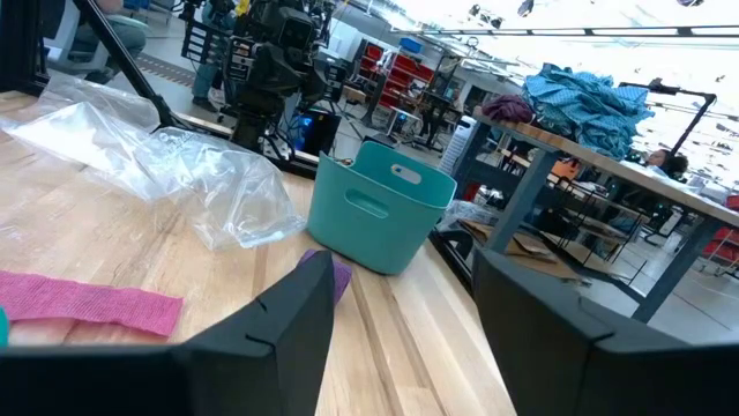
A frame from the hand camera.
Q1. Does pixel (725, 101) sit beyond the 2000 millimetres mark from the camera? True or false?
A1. True.

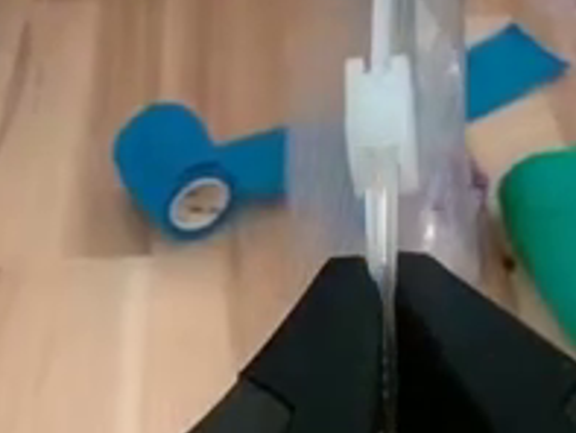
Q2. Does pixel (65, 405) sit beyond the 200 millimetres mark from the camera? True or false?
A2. True.

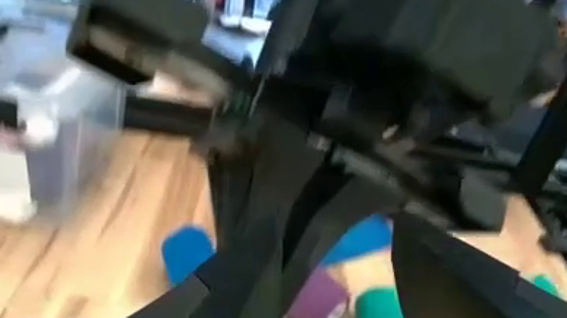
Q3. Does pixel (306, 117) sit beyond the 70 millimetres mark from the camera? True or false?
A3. True.

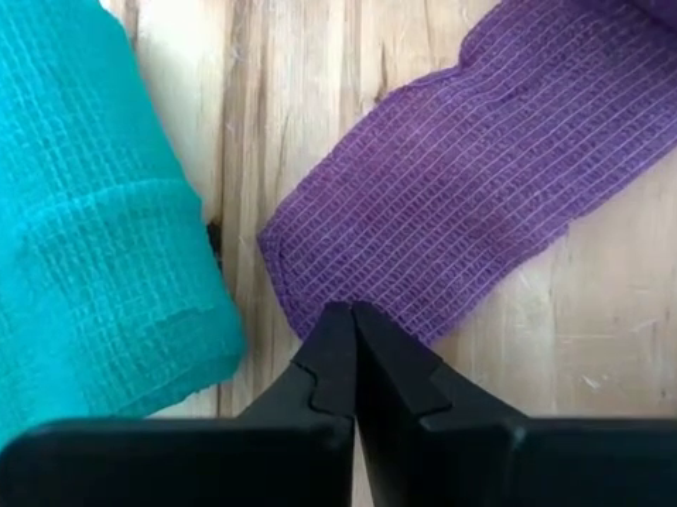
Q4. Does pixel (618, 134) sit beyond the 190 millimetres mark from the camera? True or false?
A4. False.

